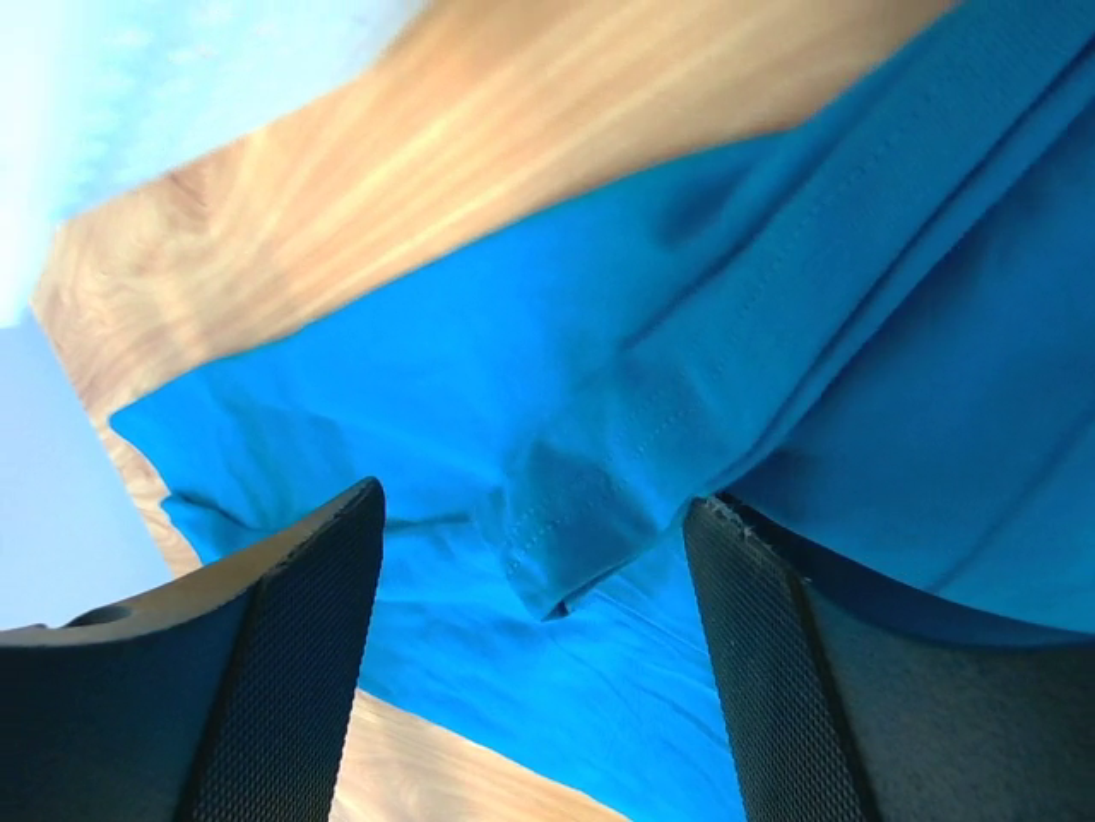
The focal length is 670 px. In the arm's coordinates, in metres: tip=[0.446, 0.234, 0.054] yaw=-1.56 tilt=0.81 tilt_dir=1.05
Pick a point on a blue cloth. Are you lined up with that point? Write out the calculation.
Blue cloth: pixel (830, 317)
Where the gripper would land if lowered vertically: (569, 476)
Error right in the image ≈ 0.048 m
Error up in the image ≈ 0.048 m
Image right, in the arm's axes = (cos(yaw), sin(yaw)) = (cos(-1.56), sin(-1.56)) = (0.011, -1.000)
Image up, in the arm's axes = (-sin(yaw), cos(yaw)) = (1.000, 0.011)
Move = error right * image right + error up * image up = 0.048 * (0.011, -1.000) + 0.048 * (1.000, 0.011) = (0.049, -0.047) m
New position = tip + move = (0.446, 0.234) + (0.049, -0.047) = (0.495, 0.187) m
Length of the move = sqrt(0.049^2 + (-0.047)^2) = 0.068 m
Lined up (within 0.02 m)? 0.068 >= 0.02, so no
